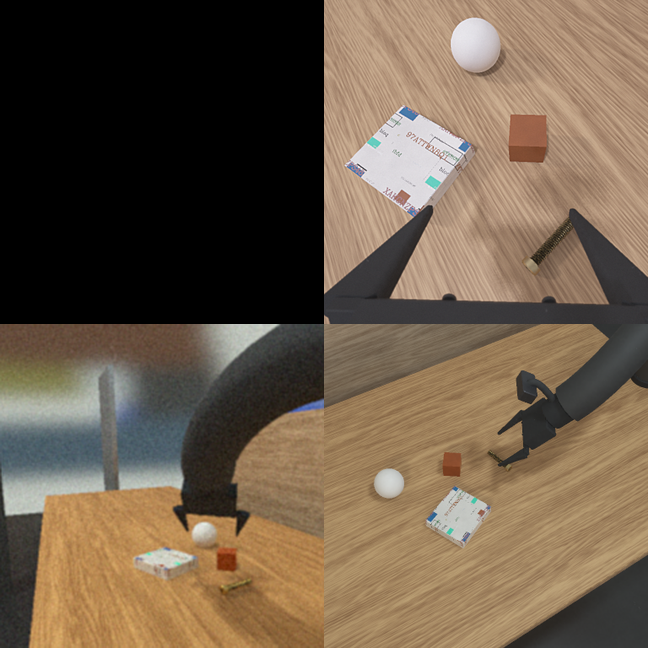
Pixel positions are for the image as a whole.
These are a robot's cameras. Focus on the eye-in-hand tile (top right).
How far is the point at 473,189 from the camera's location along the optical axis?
28.6cm

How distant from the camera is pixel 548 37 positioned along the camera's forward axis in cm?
37.5

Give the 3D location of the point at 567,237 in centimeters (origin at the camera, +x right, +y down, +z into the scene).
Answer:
(8.5, 7.9, 25.1)

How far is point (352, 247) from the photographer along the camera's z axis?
0.900 ft

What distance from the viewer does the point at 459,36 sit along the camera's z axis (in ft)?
1.011

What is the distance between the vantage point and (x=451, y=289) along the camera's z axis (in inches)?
9.64

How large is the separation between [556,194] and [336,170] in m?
0.267

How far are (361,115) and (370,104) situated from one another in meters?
0.021

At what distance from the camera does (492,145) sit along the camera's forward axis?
30.7 centimetres

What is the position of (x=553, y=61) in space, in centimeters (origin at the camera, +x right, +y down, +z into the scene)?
(9.9, -14.5, 35.3)

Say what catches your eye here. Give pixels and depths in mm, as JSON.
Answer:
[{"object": "box", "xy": [412, 160], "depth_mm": 283}, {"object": "ball", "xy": [475, 45], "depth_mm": 305}, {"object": "bolt", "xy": [547, 247], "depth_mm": 237}, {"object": "cube", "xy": [527, 138], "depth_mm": 260}]

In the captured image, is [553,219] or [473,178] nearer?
[553,219]

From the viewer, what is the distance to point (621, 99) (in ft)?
1.028

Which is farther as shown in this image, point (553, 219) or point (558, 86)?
point (558, 86)

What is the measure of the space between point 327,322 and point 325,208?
11.8cm

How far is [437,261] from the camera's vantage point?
25.7cm

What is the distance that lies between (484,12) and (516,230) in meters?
0.360
